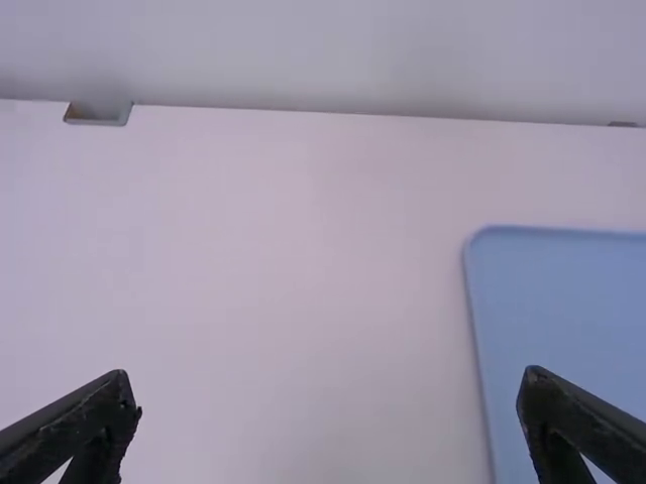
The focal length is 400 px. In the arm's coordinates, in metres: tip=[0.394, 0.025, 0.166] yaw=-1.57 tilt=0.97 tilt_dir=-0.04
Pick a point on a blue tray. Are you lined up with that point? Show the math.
Blue tray: pixel (557, 296)
Spot straight below the gripper: (315, 442)
Error right in the picture ≈ 0.201 m
Error up in the picture ≈ 0.107 m
Picture right, in the arm's axes = (cos(yaw), sin(yaw)) = (cos(-1.57), sin(-1.57)) = (0.001, -1.000)
Picture up, in the arm's axes = (-sin(yaw), cos(yaw)) = (1.000, 0.001)
Move = error right · picture right + error up · picture up = 0.201 · (0.001, -1.000) + 0.107 · (1.000, 0.001) = (0.107, -0.201) m
Goal = tip + move = (0.394, 0.025) + (0.107, -0.201) = (0.501, -0.176) m
Distance to move = √(0.107² + (-0.201)²) = 0.228 m
Lined up (within 0.02 m)? 0.228 ≥ 0.02, so no
